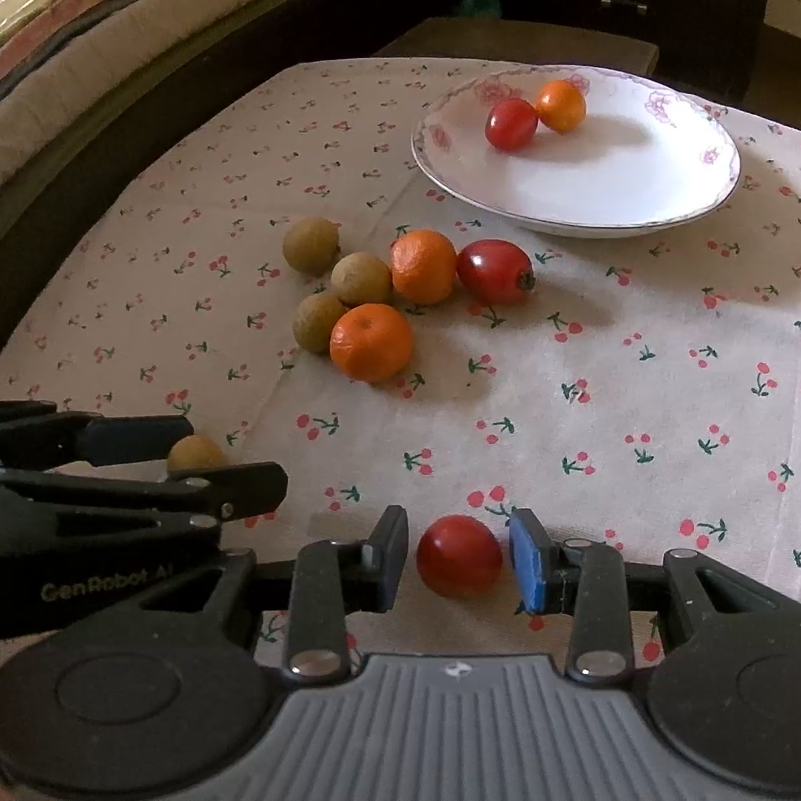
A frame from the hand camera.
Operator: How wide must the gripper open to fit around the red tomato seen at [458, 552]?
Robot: 2.5 centimeters
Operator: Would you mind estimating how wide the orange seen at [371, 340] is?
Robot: 3.4 centimeters
